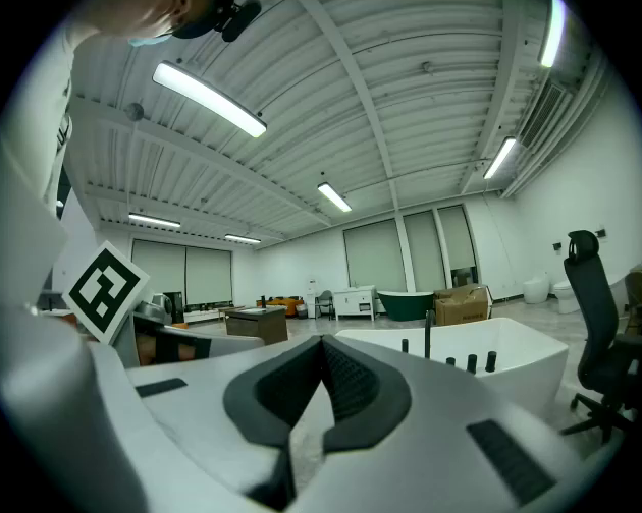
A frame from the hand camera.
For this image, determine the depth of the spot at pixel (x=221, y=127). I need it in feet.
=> 4.4 ft, roughly.
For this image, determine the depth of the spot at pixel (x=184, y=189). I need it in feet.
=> 7.3 ft, roughly.
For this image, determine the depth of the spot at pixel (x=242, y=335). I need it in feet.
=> 5.7 ft, roughly.
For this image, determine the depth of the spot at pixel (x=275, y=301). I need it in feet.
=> 15.8 ft, roughly.
